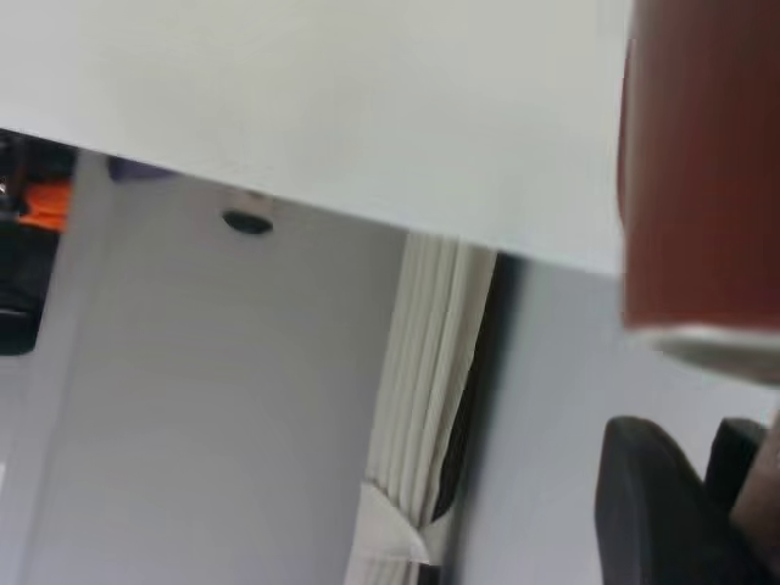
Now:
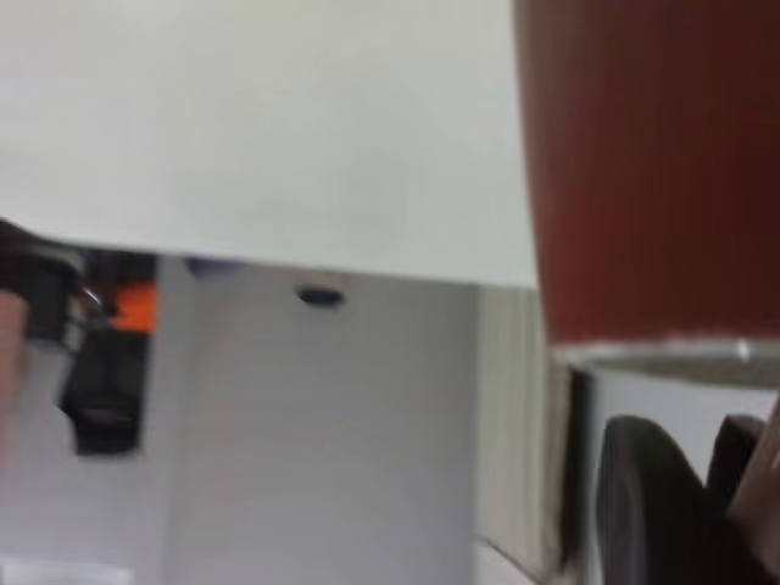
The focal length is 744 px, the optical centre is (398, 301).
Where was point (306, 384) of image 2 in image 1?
[218, 308]
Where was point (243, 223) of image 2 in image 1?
[177, 132]
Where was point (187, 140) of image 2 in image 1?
[129, 32]
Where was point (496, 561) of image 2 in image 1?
[384, 503]
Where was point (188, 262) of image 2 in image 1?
[109, 168]
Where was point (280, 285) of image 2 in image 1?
[205, 205]
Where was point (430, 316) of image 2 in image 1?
[355, 258]
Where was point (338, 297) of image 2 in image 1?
[265, 225]
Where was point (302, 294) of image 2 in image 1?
[227, 216]
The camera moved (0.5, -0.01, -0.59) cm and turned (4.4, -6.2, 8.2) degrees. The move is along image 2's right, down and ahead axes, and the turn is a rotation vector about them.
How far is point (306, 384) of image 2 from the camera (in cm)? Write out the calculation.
In image 1: (218, 308)
Lens distortion: small
With the camera's turn undone = (218, 308) rotated by (-4.4, 6.2, -8.2) degrees = (307, 384)
Shift in x = 307 − 306 = 1 px, too small to triangulate
Estimated depth ≈ 114.0 cm
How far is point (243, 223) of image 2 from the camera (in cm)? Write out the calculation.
In image 1: (177, 132)
Lens distortion: small
With the camera's turn undone = (177, 132) rotated by (-4.4, 6.2, -8.2) degrees = (247, 221)
Shift in x = 247 − 243 = 4 px, too small to triangulate
Estimated depth ≈ 42.8 cm
